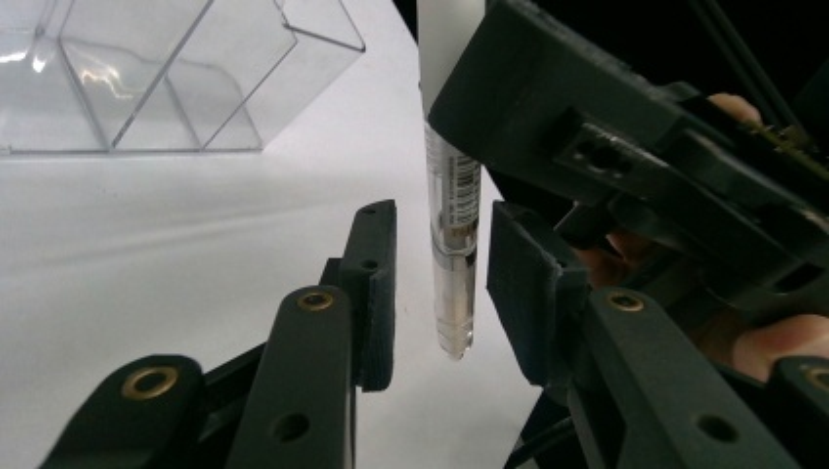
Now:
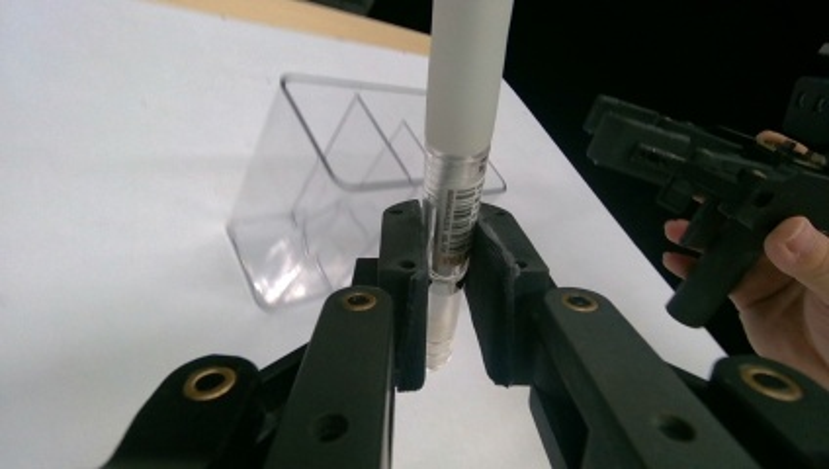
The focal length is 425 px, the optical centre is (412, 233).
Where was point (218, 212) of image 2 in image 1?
out of view
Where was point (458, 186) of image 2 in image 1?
moved
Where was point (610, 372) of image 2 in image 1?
on the gripper
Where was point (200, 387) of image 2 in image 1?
on the gripper
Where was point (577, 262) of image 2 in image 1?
hidden
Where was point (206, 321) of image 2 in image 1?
out of view
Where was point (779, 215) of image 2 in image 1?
moved
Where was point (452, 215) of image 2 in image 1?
moved
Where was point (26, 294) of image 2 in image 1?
out of view
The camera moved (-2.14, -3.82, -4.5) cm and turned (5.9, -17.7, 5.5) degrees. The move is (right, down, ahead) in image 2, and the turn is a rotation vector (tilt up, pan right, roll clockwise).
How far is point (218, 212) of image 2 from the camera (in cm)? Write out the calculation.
Same point in image 1: out of view, so can't triangulate
Estimated depth ≈ 23.9 cm
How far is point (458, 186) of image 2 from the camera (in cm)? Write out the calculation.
Same point in image 1: it moved, so can't triangulate
Estimated depth ≈ 9.3 cm
